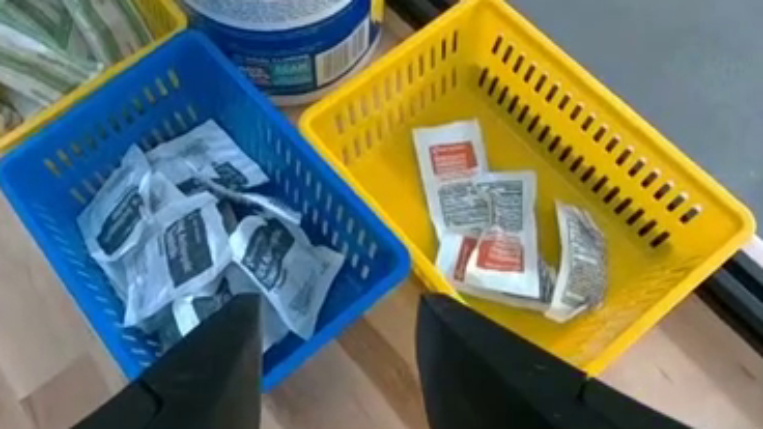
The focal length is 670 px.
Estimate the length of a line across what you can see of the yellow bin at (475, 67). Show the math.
Real span ~ 15.1 cm
Opposite edges: (375, 65), (664, 313)
Apparent span = sqrt((664 - 375)**2 + (313 - 65)**2) = 381 px
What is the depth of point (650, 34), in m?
1.359
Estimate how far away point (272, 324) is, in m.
0.288
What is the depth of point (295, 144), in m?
0.283
